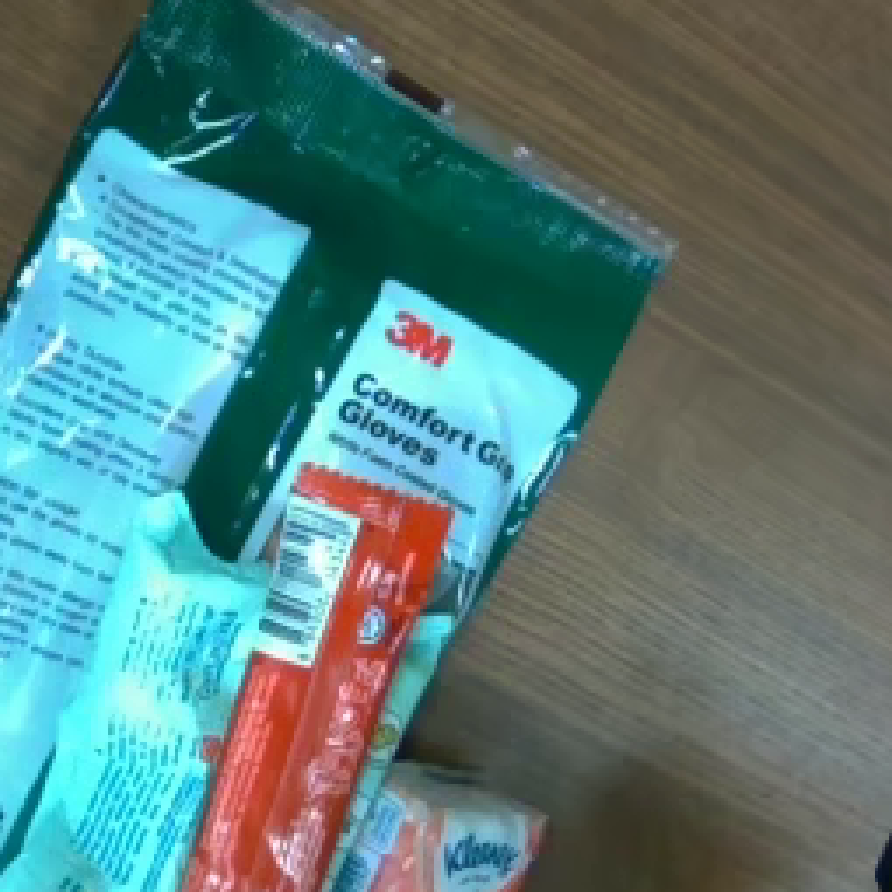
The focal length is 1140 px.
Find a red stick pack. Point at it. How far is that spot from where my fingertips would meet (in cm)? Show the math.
Where the fingertips would meet: at (276, 881), depth ≈ 9.5 cm
Red stick pack: at (362, 533), depth ≈ 23.0 cm
Forward = object depth − fingertip depth = 23.0 − 9.5 = 13.5 cm
Right of the fingertips ≈ 1.6 cm
Down from the fingertips ≈ -2.3 cm
Distance = √(forward² + right² + down²) = √(13.5² + 1.6² + (-2.3)²) = 13.8 cm
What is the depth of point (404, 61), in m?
0.271
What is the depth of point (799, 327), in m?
0.308
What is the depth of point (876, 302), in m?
0.314
